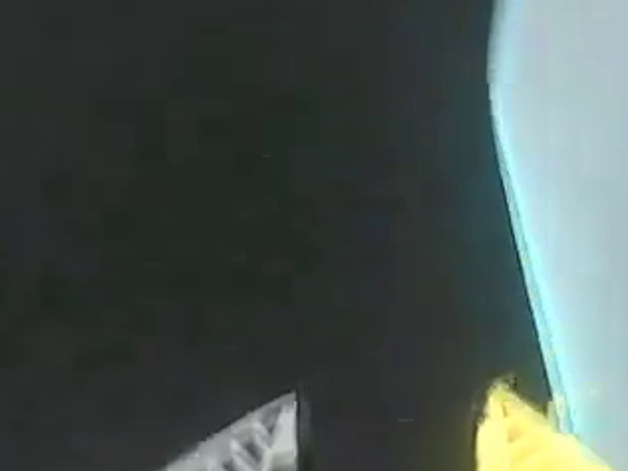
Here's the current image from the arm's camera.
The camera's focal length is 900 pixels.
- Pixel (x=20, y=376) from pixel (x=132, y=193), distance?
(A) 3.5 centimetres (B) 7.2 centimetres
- (B)
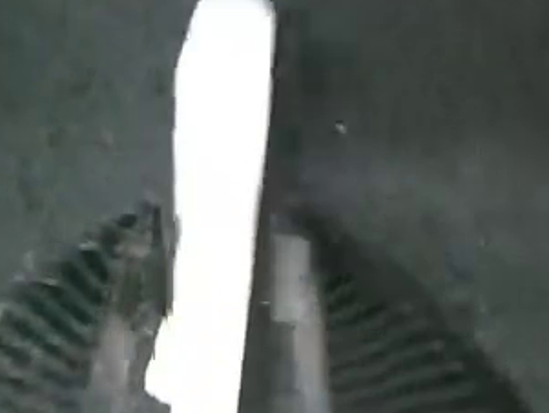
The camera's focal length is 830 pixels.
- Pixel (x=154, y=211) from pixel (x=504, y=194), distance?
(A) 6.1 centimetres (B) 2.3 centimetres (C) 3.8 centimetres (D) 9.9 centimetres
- (A)
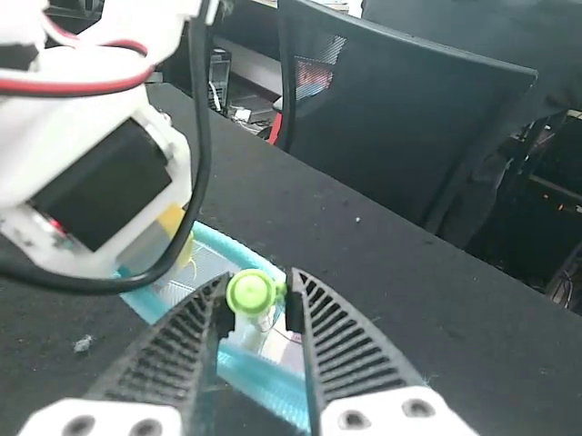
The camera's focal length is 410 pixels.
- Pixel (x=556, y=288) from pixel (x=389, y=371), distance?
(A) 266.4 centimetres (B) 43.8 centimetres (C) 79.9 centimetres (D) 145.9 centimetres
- (D)
